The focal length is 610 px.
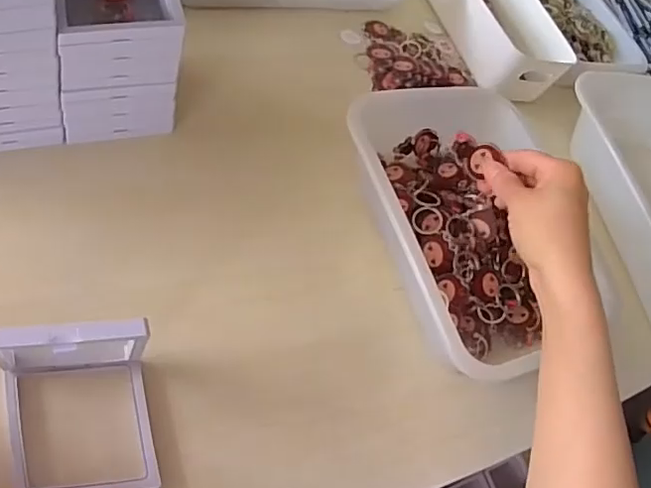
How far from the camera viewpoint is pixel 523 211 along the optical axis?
39.2 centimetres

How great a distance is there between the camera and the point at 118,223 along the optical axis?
434 millimetres

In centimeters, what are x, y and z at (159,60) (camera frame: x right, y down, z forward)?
(-11.7, -12.9, 40.9)

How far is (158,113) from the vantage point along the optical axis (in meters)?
0.456

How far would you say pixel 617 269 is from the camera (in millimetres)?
557

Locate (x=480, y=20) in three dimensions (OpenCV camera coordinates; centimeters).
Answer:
(16.5, -22.9, 59.4)

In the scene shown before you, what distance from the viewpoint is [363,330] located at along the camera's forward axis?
456 mm

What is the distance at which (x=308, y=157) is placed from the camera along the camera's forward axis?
0.511 m

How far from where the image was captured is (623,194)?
534 mm

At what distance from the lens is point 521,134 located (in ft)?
1.745

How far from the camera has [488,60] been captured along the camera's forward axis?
0.598 meters
